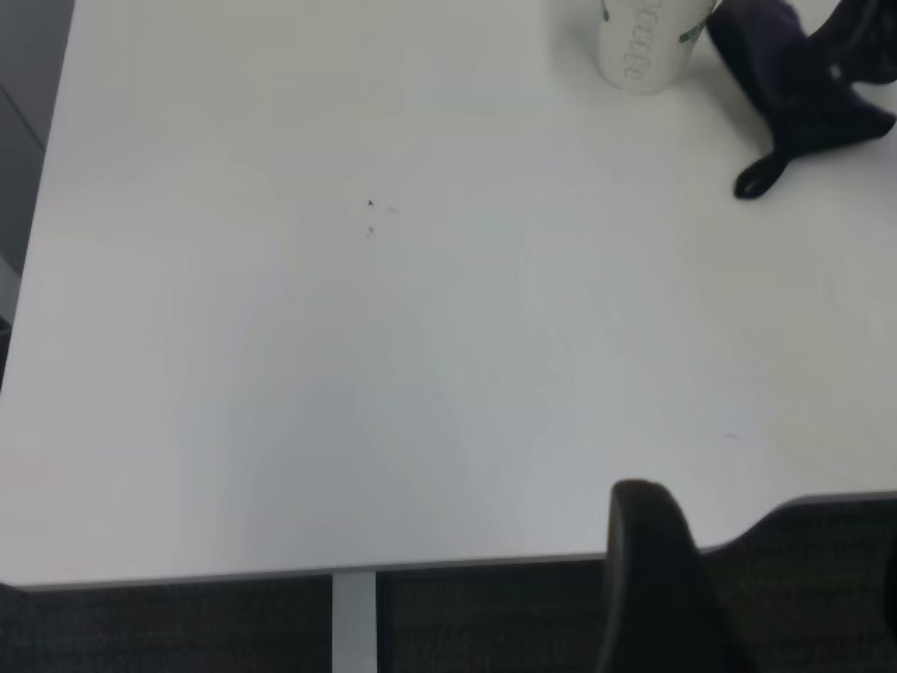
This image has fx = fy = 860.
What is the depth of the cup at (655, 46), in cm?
56.7
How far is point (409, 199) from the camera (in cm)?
56.2
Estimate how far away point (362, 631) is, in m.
1.22
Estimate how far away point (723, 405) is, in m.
0.50
